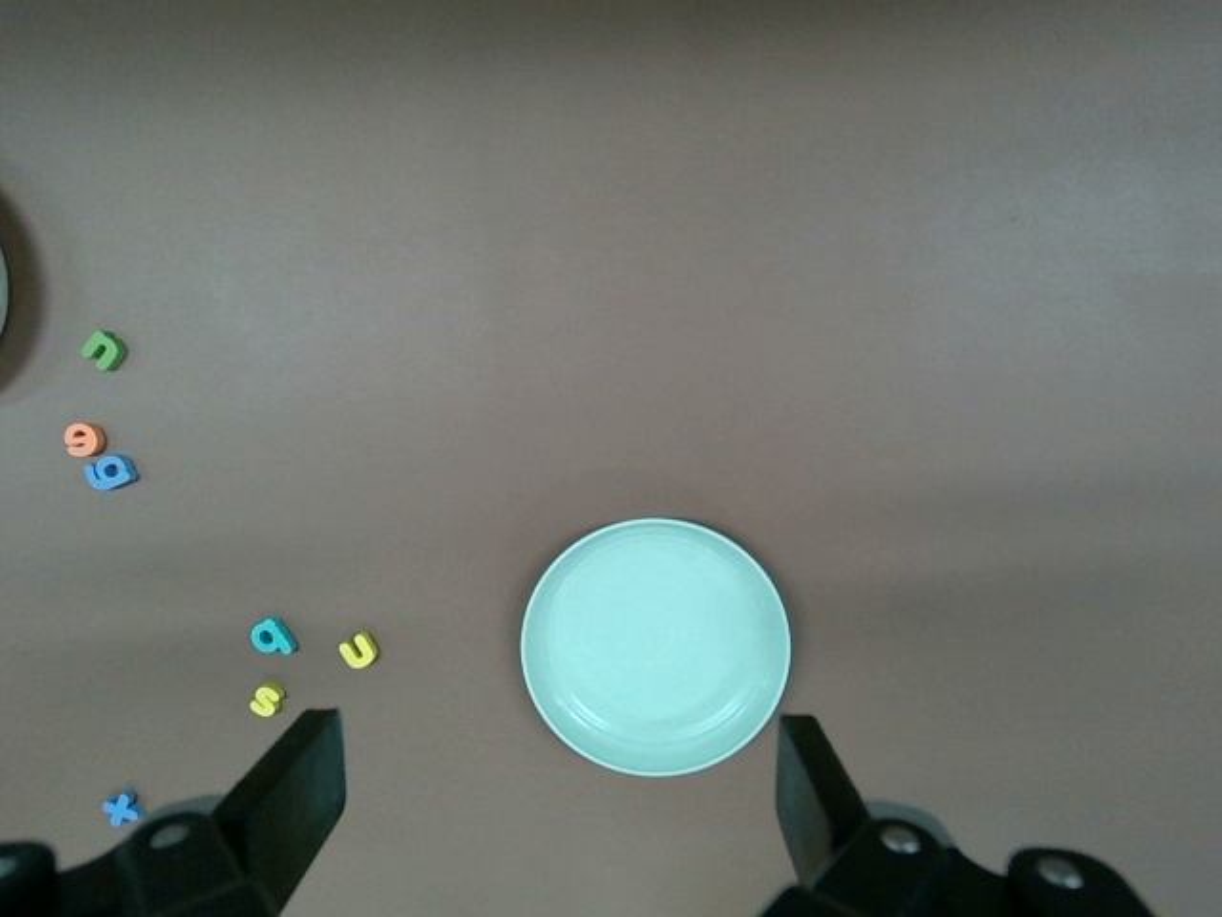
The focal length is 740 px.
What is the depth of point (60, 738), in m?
0.60
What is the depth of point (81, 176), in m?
0.54
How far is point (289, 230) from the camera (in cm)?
53.9
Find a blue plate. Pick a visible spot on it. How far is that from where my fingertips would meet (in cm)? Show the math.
Where the fingertips would meet: pixel (567, 730), depth ≈ 16.4 cm
Blue plate: pixel (655, 629), depth ≈ 56.3 cm
Ahead = object depth − fingertip depth = 56.3 − 16.4 = 39.9 cm
Right of the fingertips ≈ 4.1 cm
Down from the fingertips ≈ 6.8 cm
Distance = √(ahead² + right² + down²) = √(39.9² + 4.1² + 6.8²) = 40.7 cm
